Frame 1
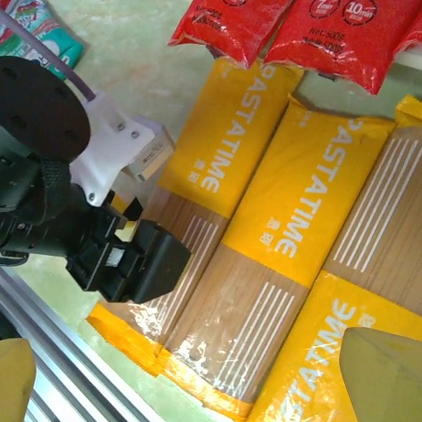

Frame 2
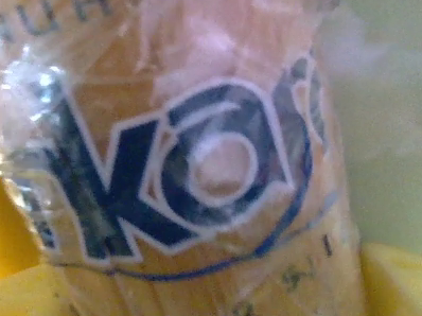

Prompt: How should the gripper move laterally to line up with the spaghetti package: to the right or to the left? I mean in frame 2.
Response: Left

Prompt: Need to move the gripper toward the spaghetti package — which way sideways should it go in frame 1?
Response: Right

